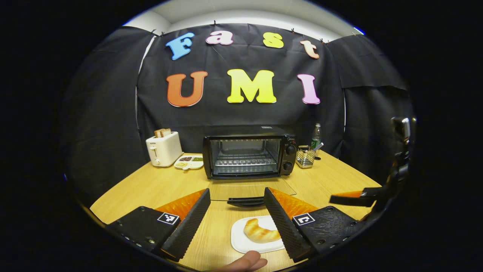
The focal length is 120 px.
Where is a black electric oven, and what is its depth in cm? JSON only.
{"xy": [249, 156], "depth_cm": 54.4}
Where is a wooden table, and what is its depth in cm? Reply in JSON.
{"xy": [158, 187], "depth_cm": 33.7}
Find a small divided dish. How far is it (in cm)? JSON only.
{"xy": [188, 161], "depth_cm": 54.2}
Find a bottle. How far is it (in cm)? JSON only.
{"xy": [316, 136], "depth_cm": 56.8}
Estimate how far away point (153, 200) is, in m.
0.260
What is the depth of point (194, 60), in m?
0.651
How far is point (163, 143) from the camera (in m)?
0.474
